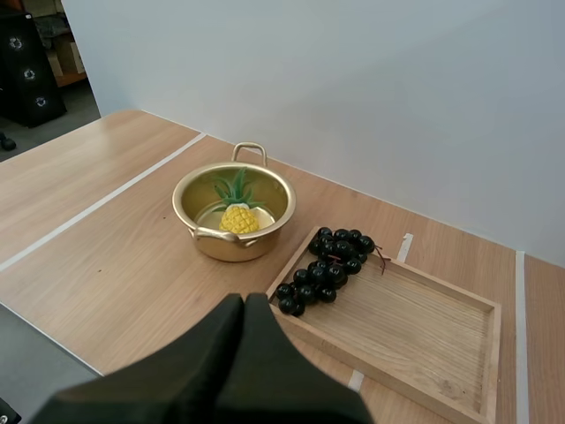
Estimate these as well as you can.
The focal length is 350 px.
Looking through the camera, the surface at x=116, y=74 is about 0.742 m away.
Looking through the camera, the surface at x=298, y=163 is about 0.649 m away.
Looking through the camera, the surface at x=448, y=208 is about 0.553 m away.
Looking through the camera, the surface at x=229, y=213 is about 0.461 m away.
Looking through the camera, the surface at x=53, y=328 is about 0.381 m away.
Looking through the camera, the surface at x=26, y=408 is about 0.945 m away.
